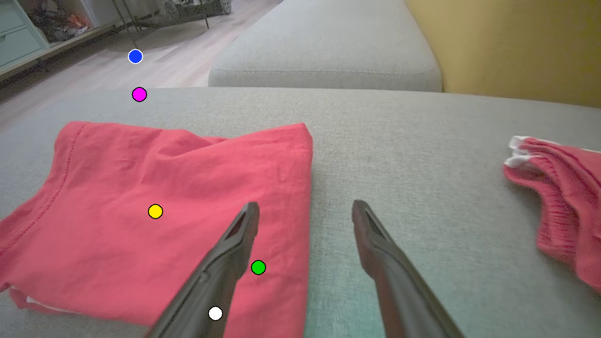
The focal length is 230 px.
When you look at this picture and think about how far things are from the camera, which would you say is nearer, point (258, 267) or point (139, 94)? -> point (258, 267)
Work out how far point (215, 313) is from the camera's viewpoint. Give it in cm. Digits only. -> 6.4
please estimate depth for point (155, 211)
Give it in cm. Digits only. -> 14.8
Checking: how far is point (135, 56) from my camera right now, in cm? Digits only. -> 170.8
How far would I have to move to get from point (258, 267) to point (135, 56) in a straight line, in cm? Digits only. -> 225.7
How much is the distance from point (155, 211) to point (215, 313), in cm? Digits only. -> 11.1
